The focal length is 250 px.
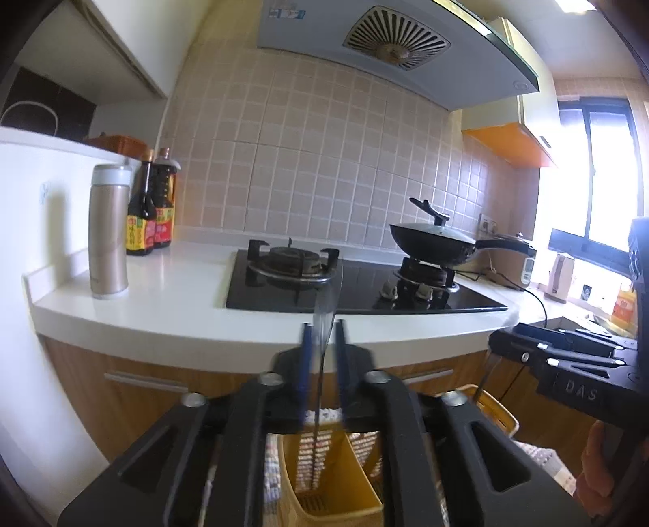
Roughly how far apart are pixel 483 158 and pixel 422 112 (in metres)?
0.434

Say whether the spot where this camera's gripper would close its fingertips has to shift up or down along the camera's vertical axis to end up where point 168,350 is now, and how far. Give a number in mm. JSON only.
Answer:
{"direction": "down", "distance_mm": 65}

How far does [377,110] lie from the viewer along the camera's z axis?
2.659ft

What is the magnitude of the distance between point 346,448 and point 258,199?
2.559 feet

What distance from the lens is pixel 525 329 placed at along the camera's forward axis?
0.157m

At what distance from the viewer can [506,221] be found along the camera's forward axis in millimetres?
1162

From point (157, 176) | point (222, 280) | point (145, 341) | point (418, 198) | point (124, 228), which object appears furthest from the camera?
point (418, 198)

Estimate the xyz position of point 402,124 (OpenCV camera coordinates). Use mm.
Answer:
(314, -586, 850)

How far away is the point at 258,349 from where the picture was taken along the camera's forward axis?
285mm

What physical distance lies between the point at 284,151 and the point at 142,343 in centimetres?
72.8

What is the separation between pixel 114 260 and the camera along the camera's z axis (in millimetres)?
276

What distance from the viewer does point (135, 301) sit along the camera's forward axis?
0.293 meters

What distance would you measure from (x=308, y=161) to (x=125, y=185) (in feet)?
2.096

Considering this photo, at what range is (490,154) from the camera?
1.011 m

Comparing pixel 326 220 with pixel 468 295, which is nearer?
pixel 468 295

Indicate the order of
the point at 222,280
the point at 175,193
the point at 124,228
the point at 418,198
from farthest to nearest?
1. the point at 418,198
2. the point at 175,193
3. the point at 222,280
4. the point at 124,228

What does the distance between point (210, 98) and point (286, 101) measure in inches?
10.62

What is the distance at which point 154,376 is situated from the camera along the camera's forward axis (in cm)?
26.2

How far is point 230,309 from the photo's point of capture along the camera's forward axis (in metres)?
0.347

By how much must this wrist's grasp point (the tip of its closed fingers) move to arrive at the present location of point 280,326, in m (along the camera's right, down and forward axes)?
(-0.060, 0.043, 0.199)

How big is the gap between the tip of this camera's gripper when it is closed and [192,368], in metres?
0.234

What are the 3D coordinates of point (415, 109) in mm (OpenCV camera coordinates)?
(383, -674, 845)

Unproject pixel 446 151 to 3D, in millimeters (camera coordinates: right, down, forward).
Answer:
(549, -530, 938)

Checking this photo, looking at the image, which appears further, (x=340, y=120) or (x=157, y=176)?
(x=340, y=120)

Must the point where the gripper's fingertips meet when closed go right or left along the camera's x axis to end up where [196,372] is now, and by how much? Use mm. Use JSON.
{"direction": "left", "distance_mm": 167}

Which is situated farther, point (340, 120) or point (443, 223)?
point (340, 120)

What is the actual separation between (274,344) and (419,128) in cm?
101.0
